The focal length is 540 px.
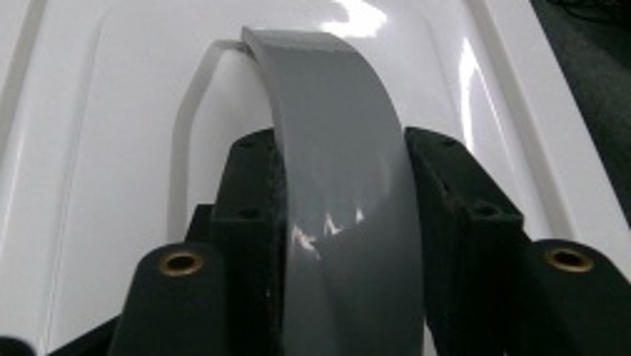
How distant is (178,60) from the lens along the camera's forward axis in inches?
6.88

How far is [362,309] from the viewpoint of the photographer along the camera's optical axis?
0.080m

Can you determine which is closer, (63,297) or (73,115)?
(63,297)

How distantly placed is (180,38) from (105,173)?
0.054m

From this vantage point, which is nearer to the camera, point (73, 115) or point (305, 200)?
point (305, 200)

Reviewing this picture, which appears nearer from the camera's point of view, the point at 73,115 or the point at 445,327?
the point at 445,327

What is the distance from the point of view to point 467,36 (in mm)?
191

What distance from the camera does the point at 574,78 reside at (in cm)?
149.4

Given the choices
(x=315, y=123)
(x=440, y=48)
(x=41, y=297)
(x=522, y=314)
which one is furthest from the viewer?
(x=440, y=48)

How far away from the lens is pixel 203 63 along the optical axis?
0.175 m

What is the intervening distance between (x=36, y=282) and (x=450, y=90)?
13.3 cm

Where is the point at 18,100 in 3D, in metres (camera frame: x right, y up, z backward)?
(-0.092, 0.024, -0.163)

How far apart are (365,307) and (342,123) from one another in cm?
3.1

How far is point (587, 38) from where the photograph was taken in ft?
5.250

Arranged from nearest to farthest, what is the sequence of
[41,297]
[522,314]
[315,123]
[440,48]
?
[522,314], [315,123], [41,297], [440,48]

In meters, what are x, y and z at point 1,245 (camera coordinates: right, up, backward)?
(-0.078, -0.017, -0.132)

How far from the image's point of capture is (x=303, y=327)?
0.078m

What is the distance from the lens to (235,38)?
180 millimetres

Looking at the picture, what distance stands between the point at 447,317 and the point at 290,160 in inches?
1.29

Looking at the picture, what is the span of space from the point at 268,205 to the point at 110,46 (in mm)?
127

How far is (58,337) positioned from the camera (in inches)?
4.77

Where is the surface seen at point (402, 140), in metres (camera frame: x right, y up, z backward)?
(0.015, 0.006, -0.093)
